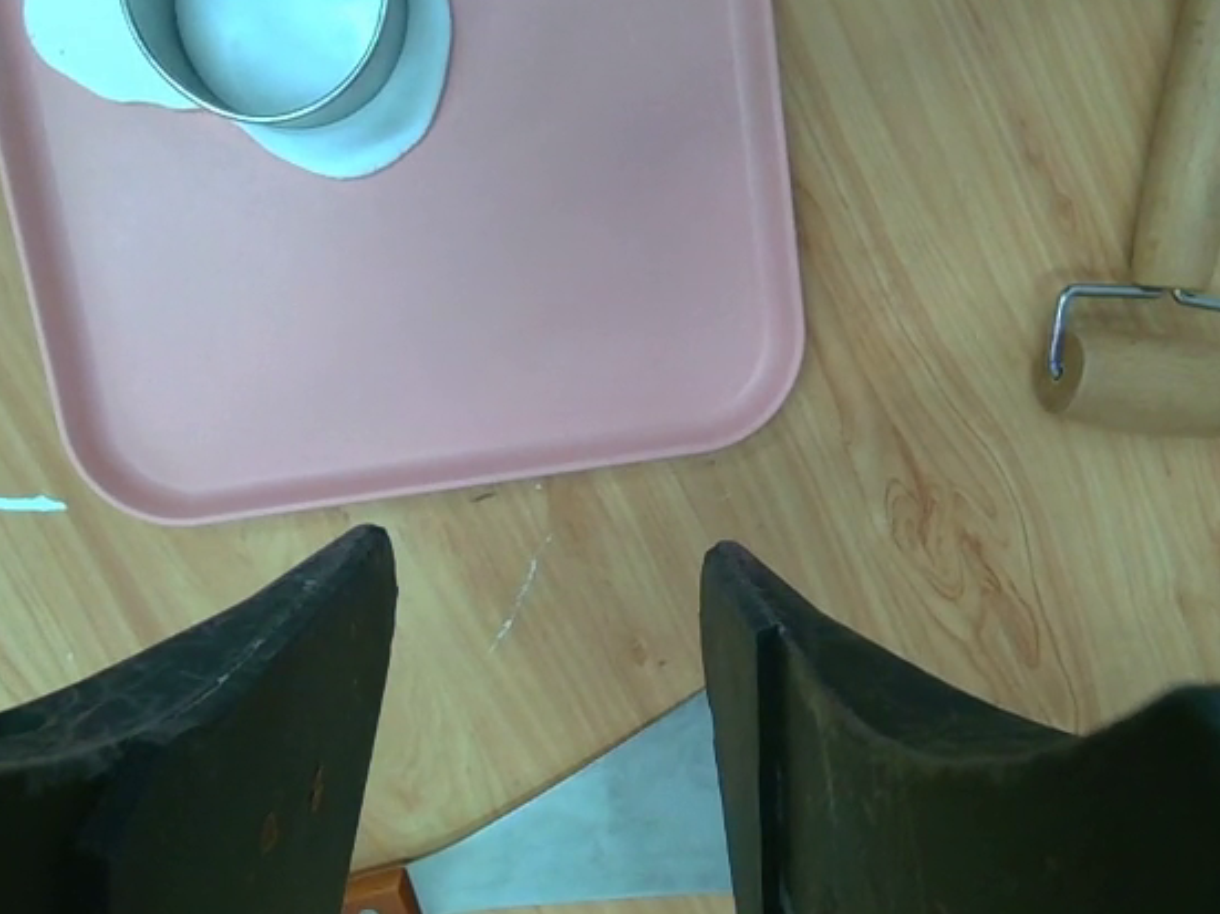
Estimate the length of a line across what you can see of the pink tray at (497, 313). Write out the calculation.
Real span ≈ 22.6 cm
Edge pixels: (14, 224), (784, 146)
Apparent span = √((784 − 14)² + (224 − 146)²) = 774 px
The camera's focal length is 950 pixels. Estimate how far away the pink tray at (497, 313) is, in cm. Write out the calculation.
Depth = focal length × real span ÷ apparent span = 950 × 22.6 ÷ 774 = 27.7 cm
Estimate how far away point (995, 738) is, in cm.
7.2
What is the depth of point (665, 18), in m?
0.277
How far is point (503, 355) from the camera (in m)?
0.291
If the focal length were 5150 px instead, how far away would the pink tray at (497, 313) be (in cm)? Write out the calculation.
Depth = focal length × real span ÷ apparent span = 5150 × 22.6 ÷ 774 = 150.4 cm
